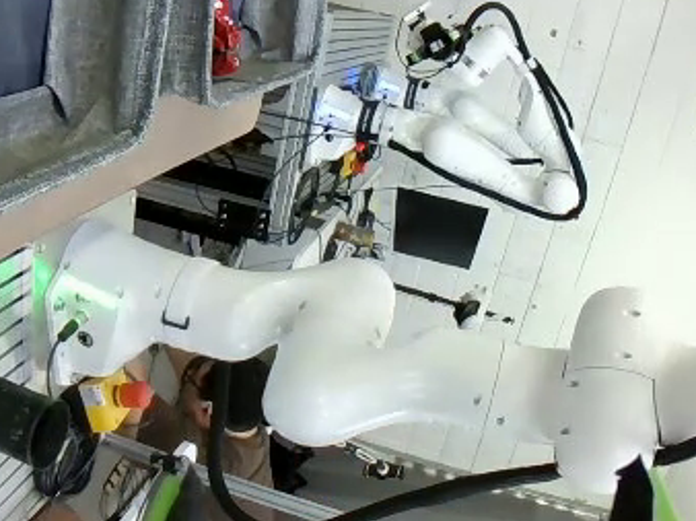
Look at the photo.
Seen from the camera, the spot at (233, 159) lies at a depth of 2.18 metres.
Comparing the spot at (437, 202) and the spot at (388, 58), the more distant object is the spot at (437, 202).
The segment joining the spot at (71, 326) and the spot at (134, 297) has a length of 0.09 metres.
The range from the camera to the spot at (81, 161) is 0.46 metres.
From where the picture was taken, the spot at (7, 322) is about 0.79 metres away.
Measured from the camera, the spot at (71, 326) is 0.84 metres away.
